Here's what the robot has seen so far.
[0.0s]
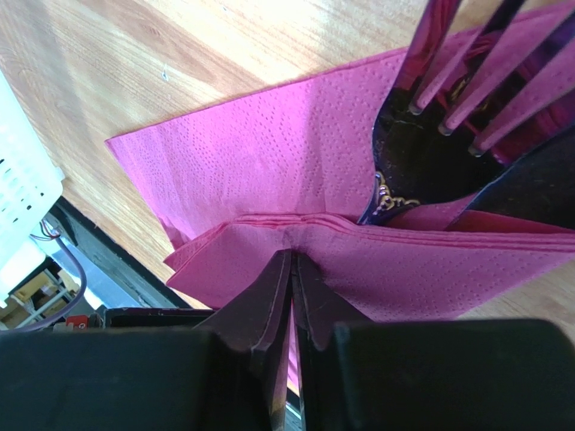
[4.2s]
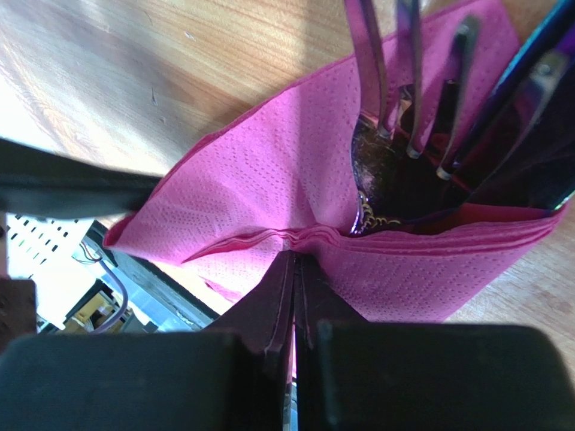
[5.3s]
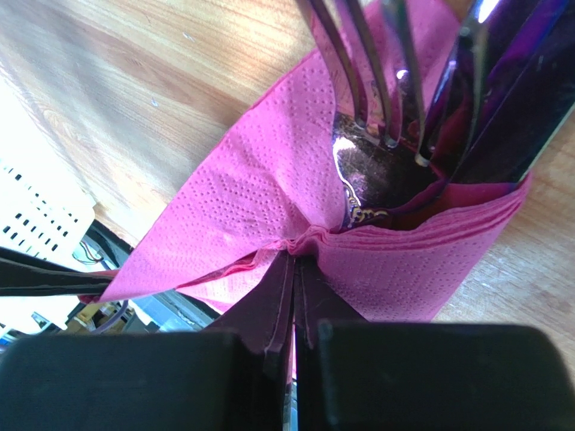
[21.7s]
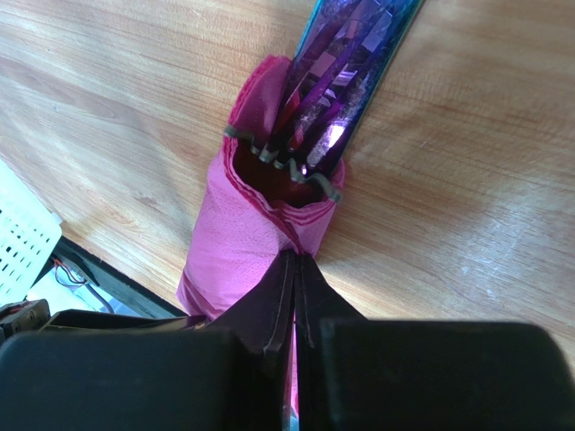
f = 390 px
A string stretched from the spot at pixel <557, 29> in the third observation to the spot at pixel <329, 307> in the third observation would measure 0.067 meters.
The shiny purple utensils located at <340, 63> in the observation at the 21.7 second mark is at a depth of 0.077 meters.
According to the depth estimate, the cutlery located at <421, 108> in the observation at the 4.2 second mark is 0.071 meters from the camera.
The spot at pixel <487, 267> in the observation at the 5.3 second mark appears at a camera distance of 0.091 meters.
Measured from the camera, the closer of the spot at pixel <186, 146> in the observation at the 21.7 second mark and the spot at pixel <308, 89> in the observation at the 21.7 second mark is the spot at pixel <308, 89> in the observation at the 21.7 second mark.
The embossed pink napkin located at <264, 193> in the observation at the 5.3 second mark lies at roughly 0.112 meters from the camera.
